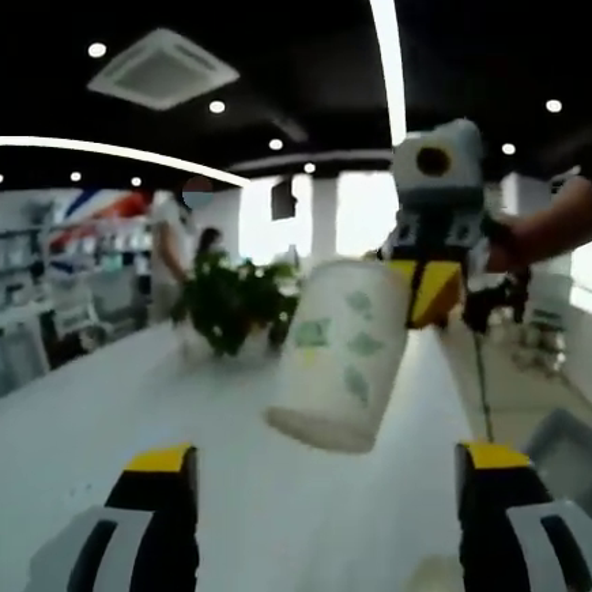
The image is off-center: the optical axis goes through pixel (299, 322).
> Express the location of the white paper cup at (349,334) relative to the camera as a 3D vector in cm, with the axes being x right, y up, z backward.
(1.3, -0.4, -12.9)
> From the gripper camera's point of view, where exactly is the plant? Please answer with x, y, z in cm using the axes x right, y up, z backward.
(-21.3, 5.2, -66.5)
